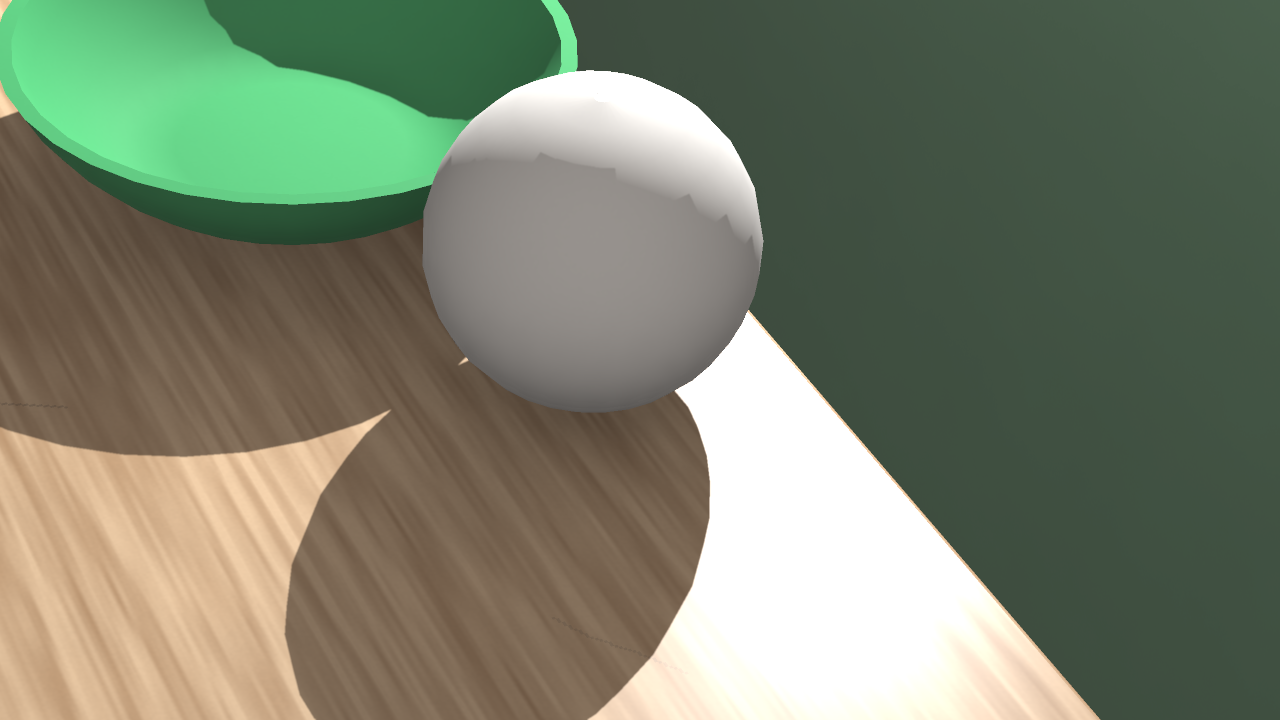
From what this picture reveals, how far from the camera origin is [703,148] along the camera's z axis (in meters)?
0.422

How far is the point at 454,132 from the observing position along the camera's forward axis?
0.504 meters

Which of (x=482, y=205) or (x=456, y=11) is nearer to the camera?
(x=482, y=205)

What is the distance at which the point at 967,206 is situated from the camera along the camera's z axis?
0.948 m

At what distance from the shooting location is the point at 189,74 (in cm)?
51.4

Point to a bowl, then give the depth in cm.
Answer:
(271, 101), 51.1 cm

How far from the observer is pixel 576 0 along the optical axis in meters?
1.216

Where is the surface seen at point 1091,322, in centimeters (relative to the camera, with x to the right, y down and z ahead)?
(15.3, -1.3, 89.4)

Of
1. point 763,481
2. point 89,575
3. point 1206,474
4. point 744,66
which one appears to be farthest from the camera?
point 744,66

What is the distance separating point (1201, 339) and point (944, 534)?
20.4cm

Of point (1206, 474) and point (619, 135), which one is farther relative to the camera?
point (1206, 474)

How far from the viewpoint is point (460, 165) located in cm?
42.4

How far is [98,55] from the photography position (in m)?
0.503

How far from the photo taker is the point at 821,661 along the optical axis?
1.326 ft

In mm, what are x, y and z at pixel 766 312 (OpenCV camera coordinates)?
(54, -20, 1113)

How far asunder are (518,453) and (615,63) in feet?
2.524

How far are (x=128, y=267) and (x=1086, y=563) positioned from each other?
0.531 meters

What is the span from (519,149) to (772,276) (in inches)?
27.10
